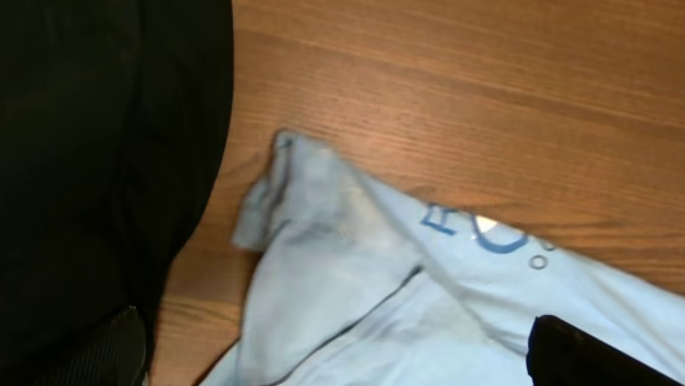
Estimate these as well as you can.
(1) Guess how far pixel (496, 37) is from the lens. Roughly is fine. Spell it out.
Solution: thirteen inches
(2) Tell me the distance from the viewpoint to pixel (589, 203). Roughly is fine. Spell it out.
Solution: fourteen inches
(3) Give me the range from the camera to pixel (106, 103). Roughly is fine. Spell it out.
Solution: eleven inches
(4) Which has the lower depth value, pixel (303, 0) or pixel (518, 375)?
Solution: pixel (303, 0)
